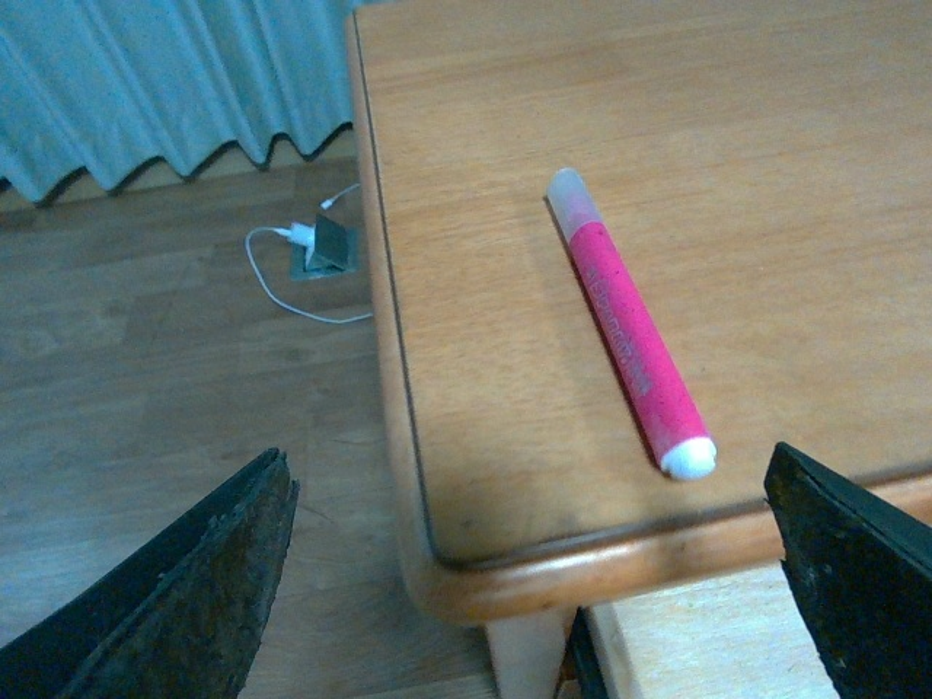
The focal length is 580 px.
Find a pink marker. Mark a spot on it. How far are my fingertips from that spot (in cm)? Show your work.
Where the fingertips would meet: pixel (516, 480), depth ≈ 10.2 cm
Pink marker: pixel (629, 325), depth ≈ 18.2 cm
Ahead = object depth - fingertip depth = 18.2 - 10.2 = 8.0 cm
Right of the fingertips ≈ 4.3 cm
Down from the fingertips ≈ -3.2 cm
Distance = √(ahead² + right² + down²) = √(8.0² + 4.3² + (-3.2)²) = 9.6 cm
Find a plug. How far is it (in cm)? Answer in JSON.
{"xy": [302, 233], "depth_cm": 101.4}
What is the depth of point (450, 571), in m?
0.153
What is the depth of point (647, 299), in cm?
20.6
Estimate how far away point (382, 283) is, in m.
0.227
